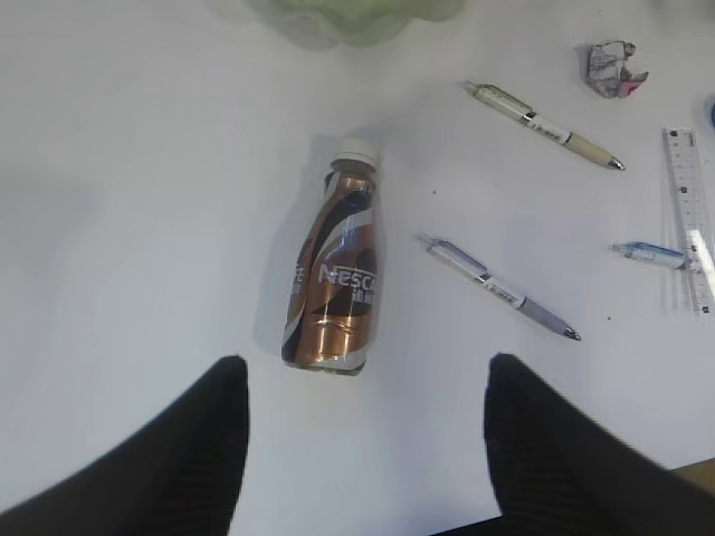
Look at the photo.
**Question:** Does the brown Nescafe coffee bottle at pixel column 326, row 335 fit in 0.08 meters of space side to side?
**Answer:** yes

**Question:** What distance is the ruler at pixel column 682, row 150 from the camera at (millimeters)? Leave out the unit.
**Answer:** 464

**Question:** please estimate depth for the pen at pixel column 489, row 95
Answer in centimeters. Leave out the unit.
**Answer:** 44.0

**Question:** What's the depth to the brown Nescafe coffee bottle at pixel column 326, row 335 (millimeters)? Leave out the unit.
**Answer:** 350

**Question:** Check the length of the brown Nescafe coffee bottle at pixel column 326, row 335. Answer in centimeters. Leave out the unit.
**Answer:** 16.3

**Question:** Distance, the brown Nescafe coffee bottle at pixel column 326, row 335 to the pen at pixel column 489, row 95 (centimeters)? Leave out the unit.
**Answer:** 23.5

